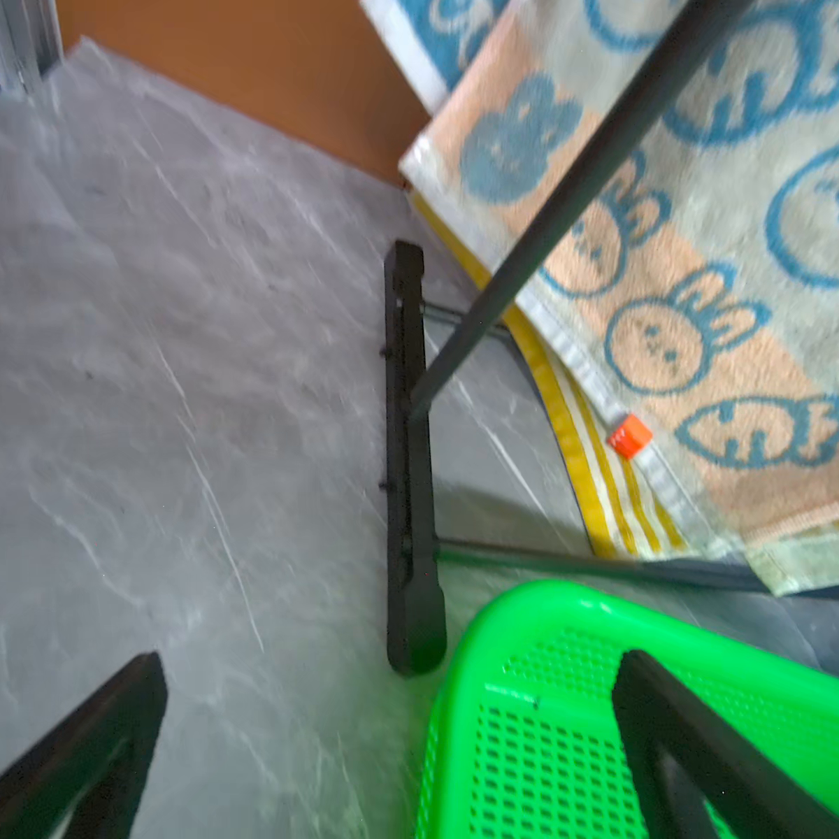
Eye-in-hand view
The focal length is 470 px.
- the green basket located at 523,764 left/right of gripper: Right
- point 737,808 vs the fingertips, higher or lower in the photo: Lower
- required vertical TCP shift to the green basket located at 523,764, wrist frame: 19.8 centimeters down
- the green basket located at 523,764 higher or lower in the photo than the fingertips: Lower
